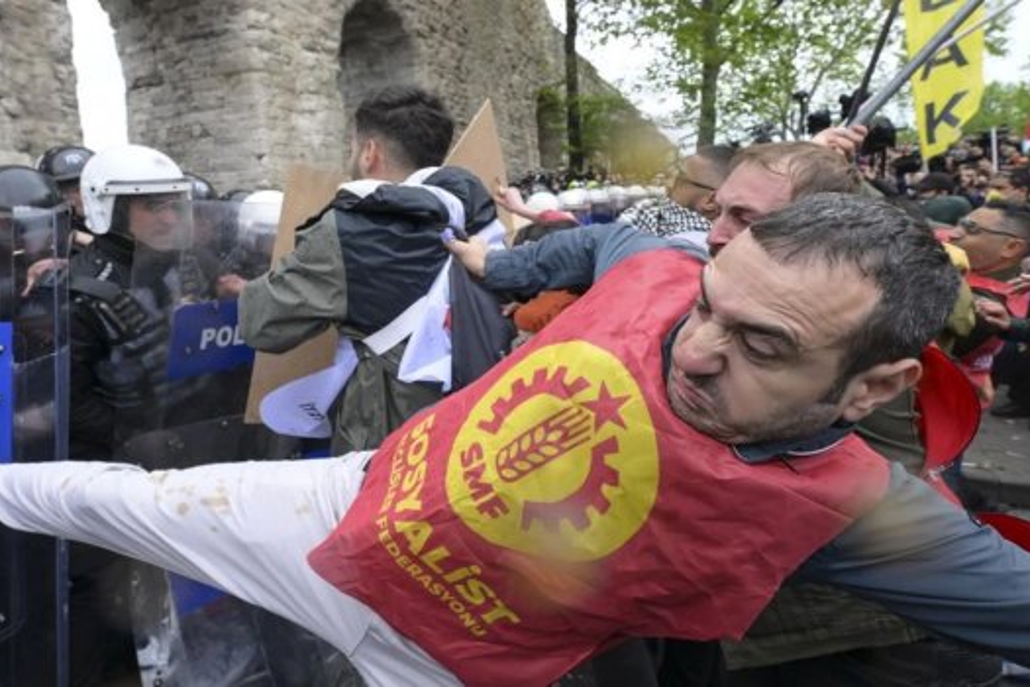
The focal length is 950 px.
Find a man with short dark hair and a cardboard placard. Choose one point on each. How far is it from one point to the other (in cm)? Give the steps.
Man with short dark hair: at (369, 260), depth ~ 206.0 cm
Cardboard placard: at (314, 199), depth ~ 230.2 cm
Difference in the image plane ~ 21.8 cm
Depth difference = 230.2 - 206.0 = 24.2 cm
Straight-line distance = sqrt(difference in the image plane**2 + depth difference**2) = sqrt(21.8**2 + 24.2**2) = 32.6 cm
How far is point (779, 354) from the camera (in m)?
1.206
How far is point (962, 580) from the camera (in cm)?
125.5
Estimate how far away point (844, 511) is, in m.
1.254
